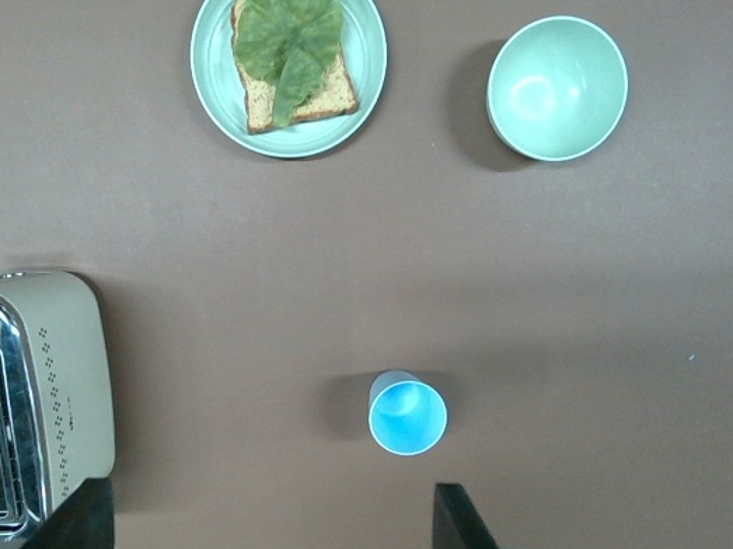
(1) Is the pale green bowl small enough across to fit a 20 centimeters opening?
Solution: yes
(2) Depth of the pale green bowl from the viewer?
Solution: 55.7 centimeters
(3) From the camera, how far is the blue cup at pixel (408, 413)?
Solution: 60.4 centimeters
